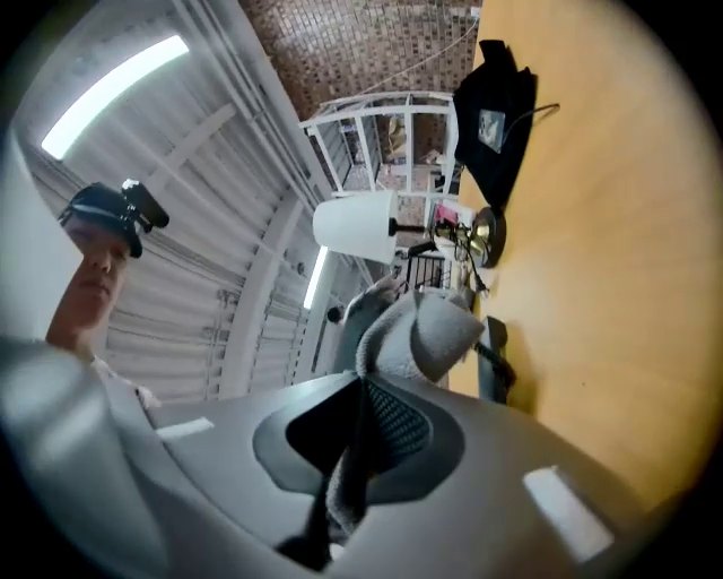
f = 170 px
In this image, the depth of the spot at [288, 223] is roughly 221 centimeters.
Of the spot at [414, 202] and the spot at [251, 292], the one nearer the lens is the spot at [251, 292].
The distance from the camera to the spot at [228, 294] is 182 centimeters.
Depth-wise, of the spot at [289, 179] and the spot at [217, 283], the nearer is the spot at [217, 283].
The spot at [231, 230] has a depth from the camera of 167 centimeters.
